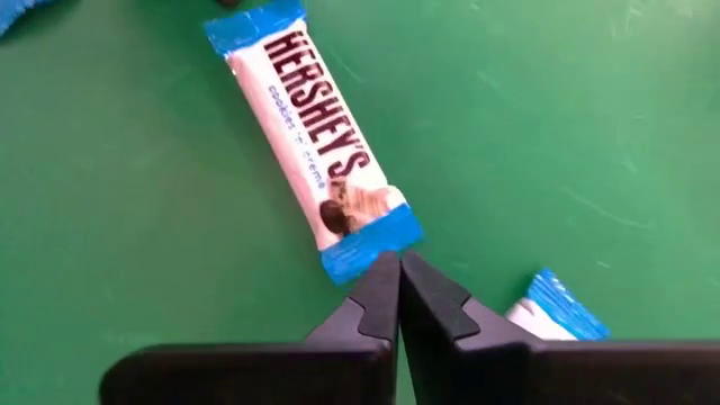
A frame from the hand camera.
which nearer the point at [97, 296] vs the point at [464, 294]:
the point at [464, 294]
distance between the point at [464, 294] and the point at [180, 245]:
96 millimeters
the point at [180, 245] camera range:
123 millimeters
